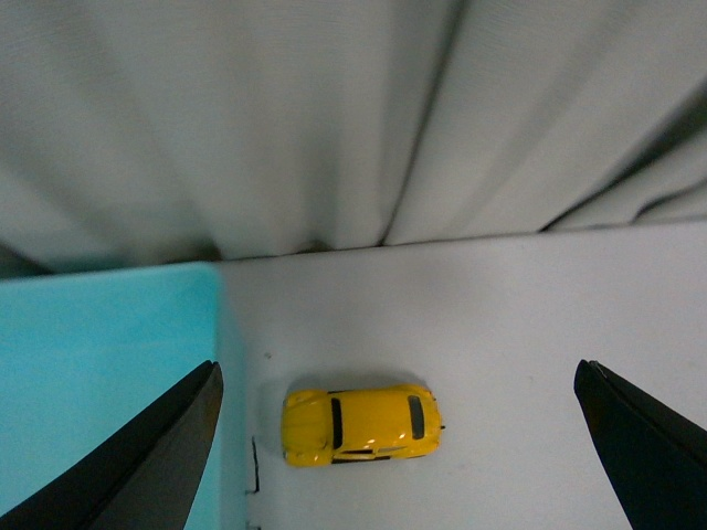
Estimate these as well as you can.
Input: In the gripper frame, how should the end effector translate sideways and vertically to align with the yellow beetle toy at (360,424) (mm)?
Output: Left by 4 mm, down by 138 mm
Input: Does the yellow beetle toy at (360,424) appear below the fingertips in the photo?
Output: Yes
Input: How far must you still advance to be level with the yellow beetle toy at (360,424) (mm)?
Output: 102 mm
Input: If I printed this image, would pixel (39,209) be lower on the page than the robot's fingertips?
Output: No
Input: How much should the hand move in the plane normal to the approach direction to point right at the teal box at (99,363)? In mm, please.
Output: Left by 183 mm, down by 137 mm
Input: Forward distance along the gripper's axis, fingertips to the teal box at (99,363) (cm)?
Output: 15.3 cm
